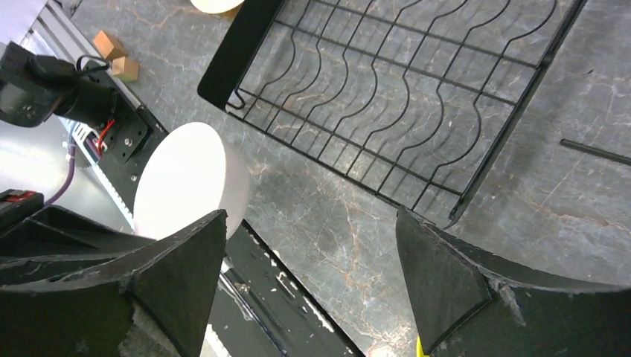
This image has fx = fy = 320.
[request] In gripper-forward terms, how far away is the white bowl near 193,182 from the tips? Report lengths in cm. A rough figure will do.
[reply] 9 cm
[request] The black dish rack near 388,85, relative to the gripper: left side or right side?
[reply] right
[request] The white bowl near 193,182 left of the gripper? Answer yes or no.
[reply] yes
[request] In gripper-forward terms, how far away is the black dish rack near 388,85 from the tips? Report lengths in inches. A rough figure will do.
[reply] 8 in
